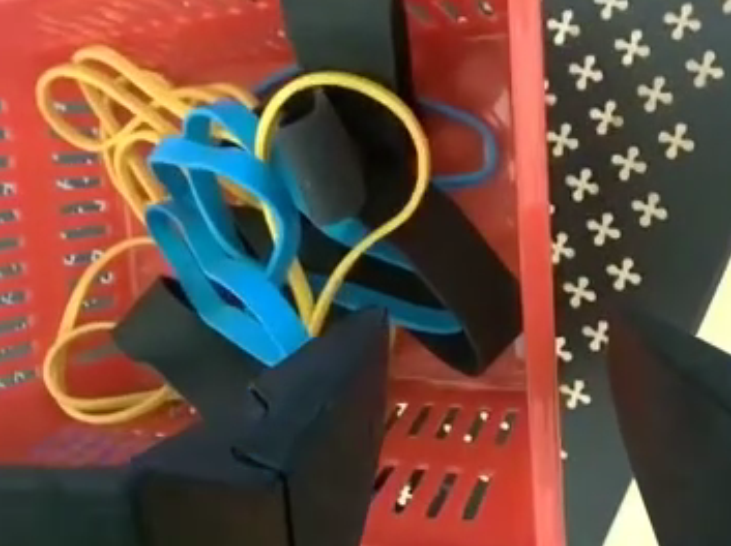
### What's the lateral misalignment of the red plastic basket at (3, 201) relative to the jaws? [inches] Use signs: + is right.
-4.6

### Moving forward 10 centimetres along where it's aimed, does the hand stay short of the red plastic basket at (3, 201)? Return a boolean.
false

